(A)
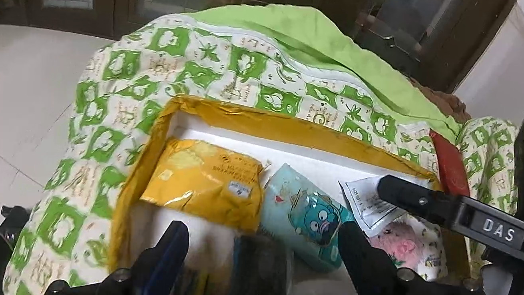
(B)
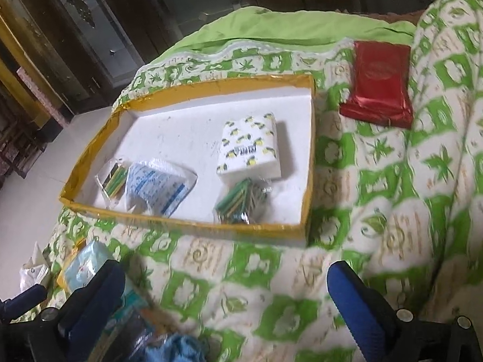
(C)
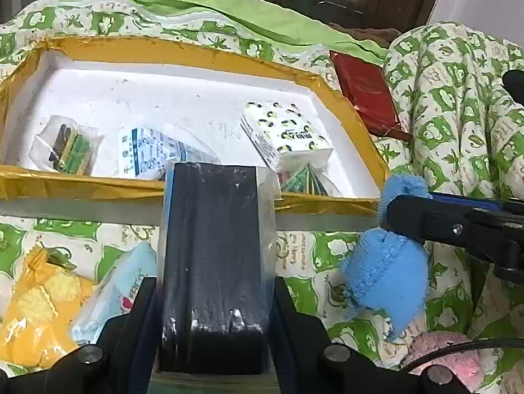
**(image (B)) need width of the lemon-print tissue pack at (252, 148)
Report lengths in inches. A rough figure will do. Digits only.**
2

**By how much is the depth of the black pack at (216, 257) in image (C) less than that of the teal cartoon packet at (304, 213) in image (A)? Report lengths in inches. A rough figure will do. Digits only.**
2

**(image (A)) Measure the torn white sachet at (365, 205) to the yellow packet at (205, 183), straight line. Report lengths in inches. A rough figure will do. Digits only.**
6

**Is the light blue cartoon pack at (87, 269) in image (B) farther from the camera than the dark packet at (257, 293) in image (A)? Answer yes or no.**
yes

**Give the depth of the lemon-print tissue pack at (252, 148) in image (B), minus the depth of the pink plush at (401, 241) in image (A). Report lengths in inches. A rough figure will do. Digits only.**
2

